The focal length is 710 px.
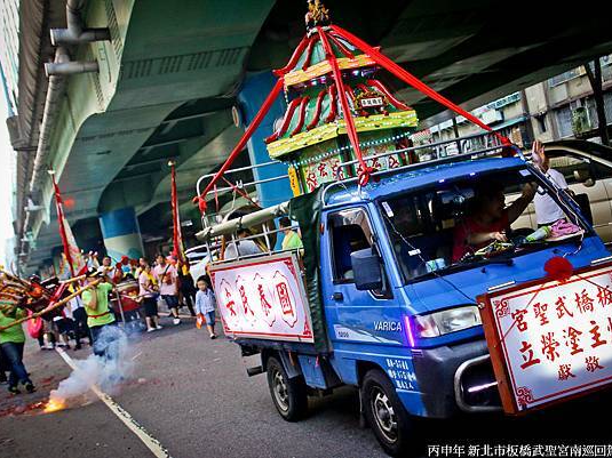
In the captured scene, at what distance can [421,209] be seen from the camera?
5.79 meters

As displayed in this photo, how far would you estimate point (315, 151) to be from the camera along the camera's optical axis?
8313 millimetres

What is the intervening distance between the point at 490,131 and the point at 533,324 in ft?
6.95

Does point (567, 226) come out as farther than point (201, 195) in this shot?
No

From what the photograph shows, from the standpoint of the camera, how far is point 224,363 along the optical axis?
1187cm

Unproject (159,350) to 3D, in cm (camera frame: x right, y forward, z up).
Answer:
(-322, 1556, -266)

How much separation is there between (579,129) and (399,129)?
99.5 feet

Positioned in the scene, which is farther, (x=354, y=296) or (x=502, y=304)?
(x=354, y=296)

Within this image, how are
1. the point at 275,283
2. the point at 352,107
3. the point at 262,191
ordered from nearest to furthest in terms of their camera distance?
1. the point at 275,283
2. the point at 352,107
3. the point at 262,191

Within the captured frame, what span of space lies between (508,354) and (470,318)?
370mm

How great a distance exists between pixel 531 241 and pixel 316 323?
190 centimetres

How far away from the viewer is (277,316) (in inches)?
267

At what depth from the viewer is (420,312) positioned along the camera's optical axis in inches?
185

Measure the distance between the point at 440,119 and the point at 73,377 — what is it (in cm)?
2363

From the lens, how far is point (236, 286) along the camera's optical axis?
24.8ft

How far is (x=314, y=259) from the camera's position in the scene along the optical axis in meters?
6.09

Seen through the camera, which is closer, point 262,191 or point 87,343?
point 262,191

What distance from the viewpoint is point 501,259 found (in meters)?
5.07

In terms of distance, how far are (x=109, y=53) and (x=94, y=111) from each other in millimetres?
2553

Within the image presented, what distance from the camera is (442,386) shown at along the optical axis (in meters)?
4.55

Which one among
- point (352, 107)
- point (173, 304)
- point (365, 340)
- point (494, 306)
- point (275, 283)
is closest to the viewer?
point (494, 306)

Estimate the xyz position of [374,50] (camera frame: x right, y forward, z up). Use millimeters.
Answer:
(702, 7258, 1826)

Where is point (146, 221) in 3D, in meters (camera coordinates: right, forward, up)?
(-12.10, 53.87, 0.61)
